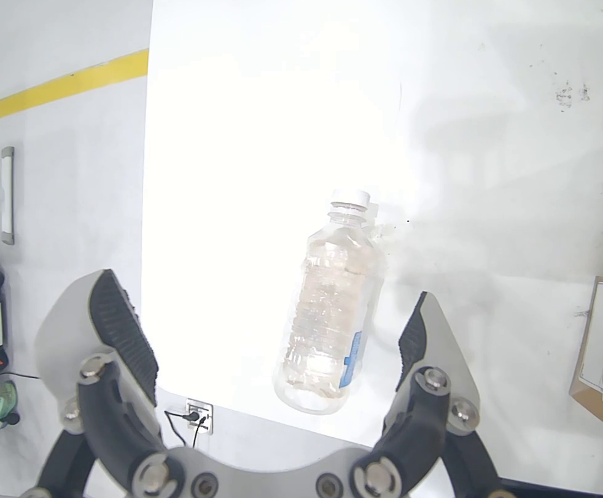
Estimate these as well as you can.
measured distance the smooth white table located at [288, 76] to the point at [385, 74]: 9.0 centimetres
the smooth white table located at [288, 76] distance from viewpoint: 29.9 centimetres
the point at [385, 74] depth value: 27.5 centimetres
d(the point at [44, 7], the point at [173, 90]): 173.8 centimetres
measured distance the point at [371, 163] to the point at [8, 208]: 179.2 centimetres
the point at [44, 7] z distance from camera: 127.4 centimetres
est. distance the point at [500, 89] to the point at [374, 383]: 26.7 centimetres
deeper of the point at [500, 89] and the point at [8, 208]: The point at [8, 208]
